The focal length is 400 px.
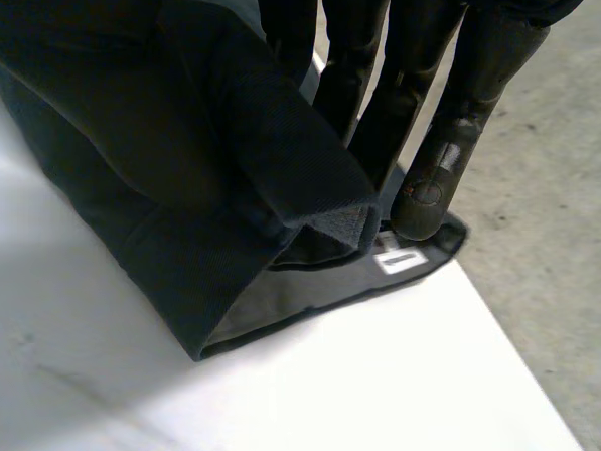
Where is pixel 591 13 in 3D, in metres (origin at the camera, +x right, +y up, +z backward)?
(0.338, 0.246, -0.463)

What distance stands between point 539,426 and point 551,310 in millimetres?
158

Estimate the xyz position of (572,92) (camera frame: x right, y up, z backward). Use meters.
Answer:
(0.324, 0.159, -0.473)

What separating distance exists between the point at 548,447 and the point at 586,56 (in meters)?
0.428

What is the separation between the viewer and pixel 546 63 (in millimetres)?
487

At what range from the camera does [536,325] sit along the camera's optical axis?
1.619 feet

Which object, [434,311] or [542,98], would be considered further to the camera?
[542,98]

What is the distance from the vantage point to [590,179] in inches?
18.27

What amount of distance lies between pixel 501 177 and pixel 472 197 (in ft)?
0.141

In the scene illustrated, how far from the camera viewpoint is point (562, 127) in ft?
1.569

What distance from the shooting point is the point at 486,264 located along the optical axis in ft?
1.714

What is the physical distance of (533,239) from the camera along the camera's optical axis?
1.625ft

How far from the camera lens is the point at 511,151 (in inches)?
19.96

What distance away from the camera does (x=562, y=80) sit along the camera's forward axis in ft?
1.569

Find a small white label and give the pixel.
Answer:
(401, 258)

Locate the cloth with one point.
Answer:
(294,155)

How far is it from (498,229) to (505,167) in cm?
7.9

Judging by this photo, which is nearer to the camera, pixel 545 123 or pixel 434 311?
pixel 434 311
